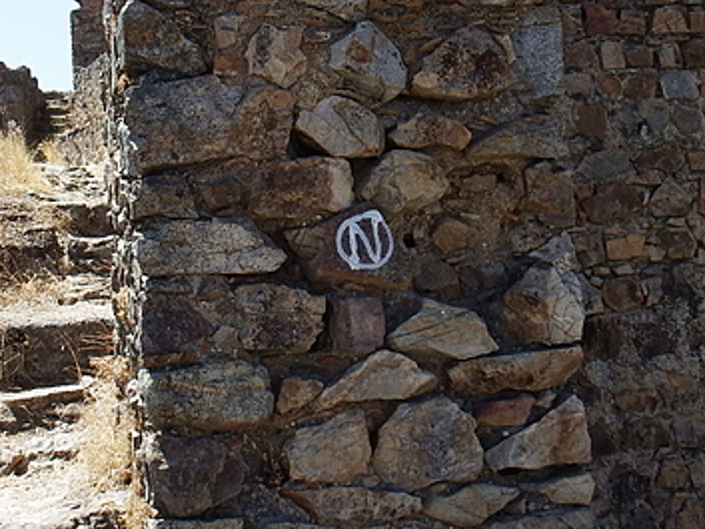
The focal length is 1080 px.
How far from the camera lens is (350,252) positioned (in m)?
3.02

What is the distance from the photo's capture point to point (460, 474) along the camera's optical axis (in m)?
3.08

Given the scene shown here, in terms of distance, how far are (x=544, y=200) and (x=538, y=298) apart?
0.30m

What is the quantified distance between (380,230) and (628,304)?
2.04 metres

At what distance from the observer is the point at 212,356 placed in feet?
9.52

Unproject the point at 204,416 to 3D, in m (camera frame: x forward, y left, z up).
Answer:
(2.87, 0.39, -0.40)

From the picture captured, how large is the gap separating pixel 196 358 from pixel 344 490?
0.53m

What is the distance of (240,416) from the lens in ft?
9.47

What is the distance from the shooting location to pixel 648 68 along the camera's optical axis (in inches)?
189

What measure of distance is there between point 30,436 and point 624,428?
2.47 meters

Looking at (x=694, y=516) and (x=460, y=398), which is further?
(x=694, y=516)

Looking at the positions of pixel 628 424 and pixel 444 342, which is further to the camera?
pixel 628 424

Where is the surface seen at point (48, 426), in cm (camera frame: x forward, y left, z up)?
(456, 130, -69)

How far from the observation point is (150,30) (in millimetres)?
2875

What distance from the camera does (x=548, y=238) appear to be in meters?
3.30

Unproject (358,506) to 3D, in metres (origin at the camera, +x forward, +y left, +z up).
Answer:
(2.99, -0.01, -0.64)

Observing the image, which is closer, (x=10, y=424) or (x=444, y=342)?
(x=444, y=342)

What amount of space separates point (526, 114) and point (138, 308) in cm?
127

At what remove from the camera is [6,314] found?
213 inches

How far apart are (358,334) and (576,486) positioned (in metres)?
0.76

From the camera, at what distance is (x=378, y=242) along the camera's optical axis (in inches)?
120
